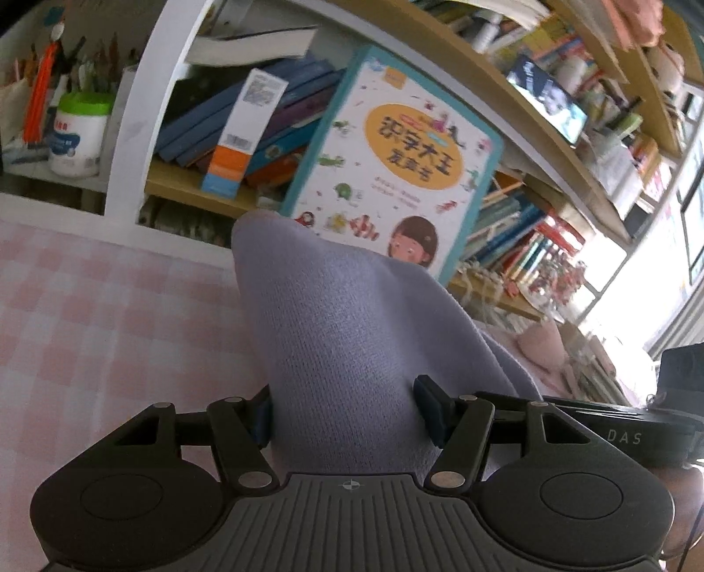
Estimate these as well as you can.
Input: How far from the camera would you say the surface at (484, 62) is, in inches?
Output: Approximately 11.2 inches.
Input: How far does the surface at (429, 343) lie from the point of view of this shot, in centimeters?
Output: Maybe 17.2 centimeters.
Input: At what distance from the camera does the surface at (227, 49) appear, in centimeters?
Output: Looks like 23.7 centimeters.
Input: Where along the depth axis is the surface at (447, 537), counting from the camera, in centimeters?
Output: 4.3 centimeters.
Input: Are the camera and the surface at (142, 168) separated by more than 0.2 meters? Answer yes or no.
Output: Yes.
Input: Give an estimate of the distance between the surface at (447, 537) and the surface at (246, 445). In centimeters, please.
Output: Around 5.0 centimeters, point to point.
